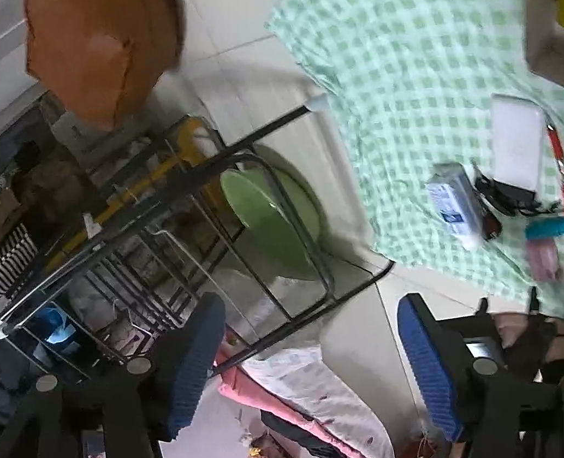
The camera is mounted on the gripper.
Query: what's the real distance the spot at column 232, row 384 to the spot at column 42, row 65
Roughly is fine. Use a full sentence.
Result: The straight-line distance between the spot at column 232, row 384 and the spot at column 42, row 65 is 0.95m.
Query: Tell me the distance from the camera to the spot at column 42, row 65. Roughly is fine. Tell me briefly.
Result: The spot at column 42, row 65 sits 0.64m from the camera.
Query: Checking: how far is the spot at column 183, row 162 from my camera right now? Roughly is fine. Use a full sentence.
Result: The distance from the camera to the spot at column 183, row 162 is 1.03m.
Query: What's the depth to the spot at column 339, row 243? Roughly is fine. Use a full sentence.
Result: The camera is separated from the spot at column 339, row 243 by 0.90m.
Query: Tell me how far it is between the spot at column 183, row 162 and the spot at column 339, row 243. Roughly is fine. Use a full sentence.
Result: The segment joining the spot at column 183, row 162 and the spot at column 339, row 243 has a length of 0.55m.
